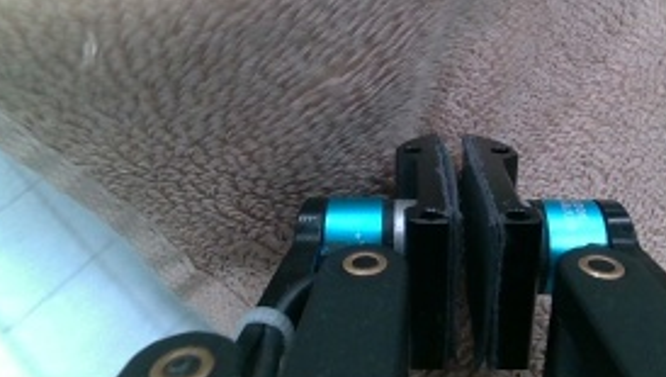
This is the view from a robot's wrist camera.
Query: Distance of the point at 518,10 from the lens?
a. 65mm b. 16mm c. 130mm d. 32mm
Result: c
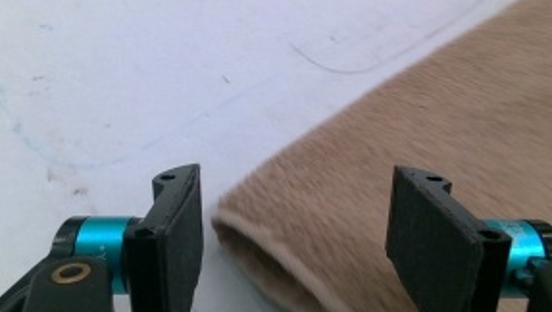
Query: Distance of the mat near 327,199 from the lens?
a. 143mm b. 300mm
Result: a
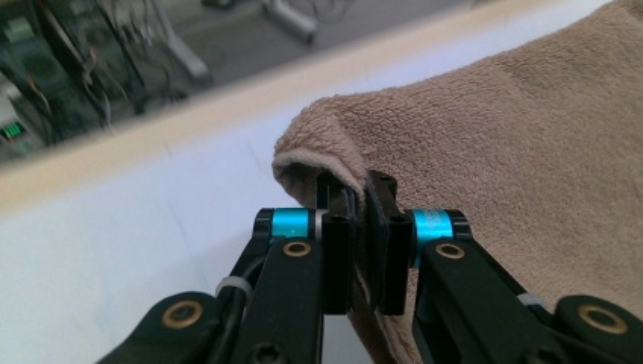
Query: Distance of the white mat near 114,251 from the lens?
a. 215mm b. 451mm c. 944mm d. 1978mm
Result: a
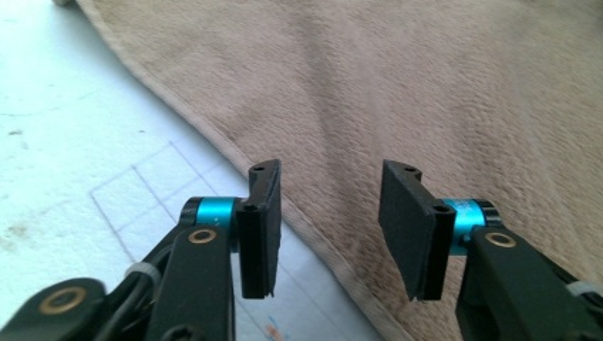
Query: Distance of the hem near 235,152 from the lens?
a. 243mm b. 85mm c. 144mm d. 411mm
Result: c
